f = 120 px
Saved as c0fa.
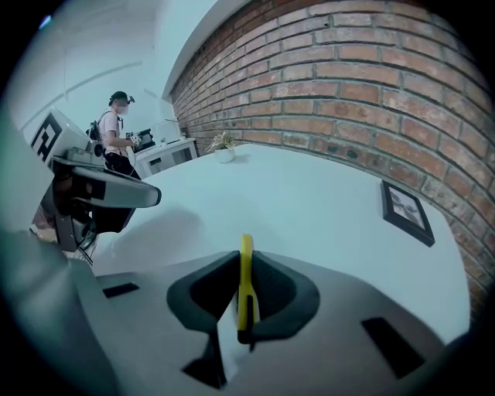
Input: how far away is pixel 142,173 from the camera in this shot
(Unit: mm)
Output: 1084
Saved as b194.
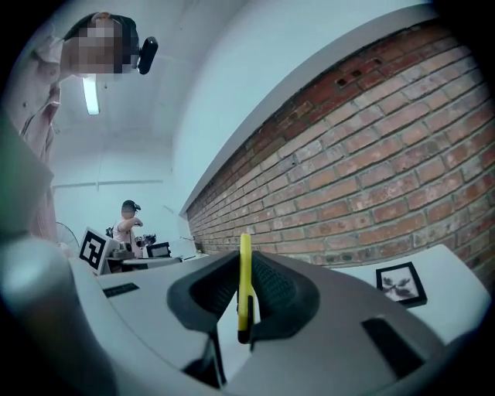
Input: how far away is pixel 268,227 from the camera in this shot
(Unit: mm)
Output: 575
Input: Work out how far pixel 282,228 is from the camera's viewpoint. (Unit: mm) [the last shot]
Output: 517
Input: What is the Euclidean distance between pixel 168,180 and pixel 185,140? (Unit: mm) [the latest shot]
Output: 1148
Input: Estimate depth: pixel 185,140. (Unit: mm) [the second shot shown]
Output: 1251
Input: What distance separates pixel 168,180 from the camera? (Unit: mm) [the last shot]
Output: 1996
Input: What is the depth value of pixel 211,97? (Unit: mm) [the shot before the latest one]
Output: 599
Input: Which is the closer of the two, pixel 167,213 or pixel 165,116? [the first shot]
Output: pixel 167,213
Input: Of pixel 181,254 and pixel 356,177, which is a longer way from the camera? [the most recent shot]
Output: pixel 181,254
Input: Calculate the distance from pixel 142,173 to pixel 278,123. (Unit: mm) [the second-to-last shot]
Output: 1533
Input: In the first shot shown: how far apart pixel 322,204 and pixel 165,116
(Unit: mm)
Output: 2132
